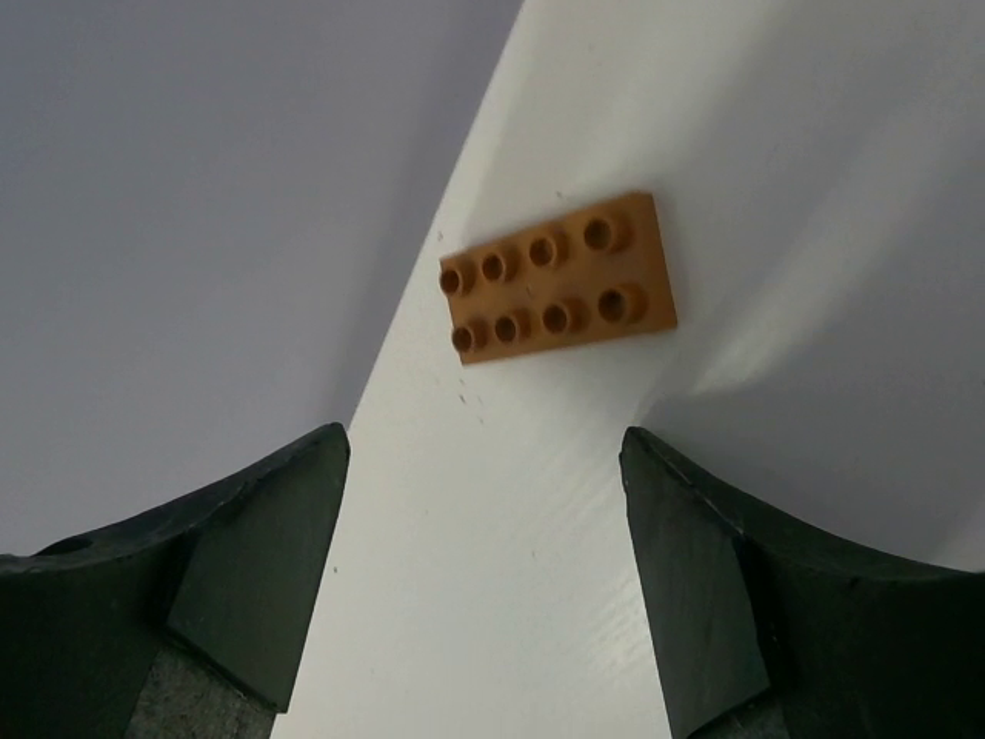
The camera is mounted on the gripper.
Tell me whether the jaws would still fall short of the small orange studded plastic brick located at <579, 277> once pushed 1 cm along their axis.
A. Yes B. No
A
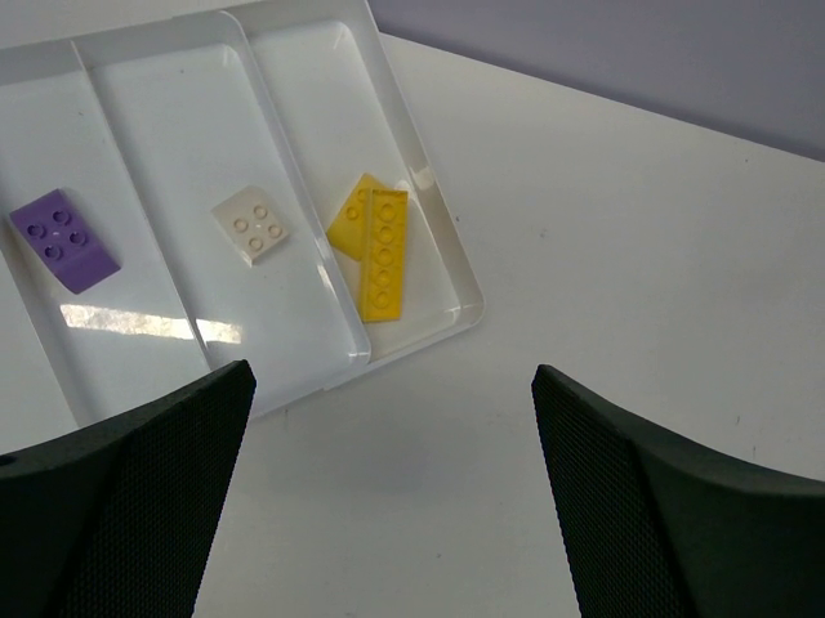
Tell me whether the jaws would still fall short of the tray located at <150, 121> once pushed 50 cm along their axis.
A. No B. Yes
A
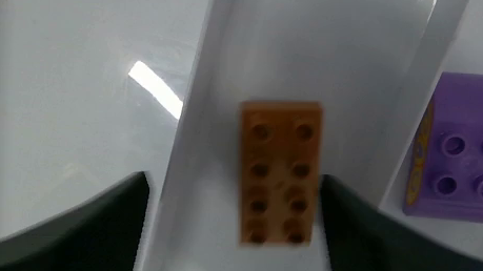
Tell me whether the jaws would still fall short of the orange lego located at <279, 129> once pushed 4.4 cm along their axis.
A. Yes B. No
B
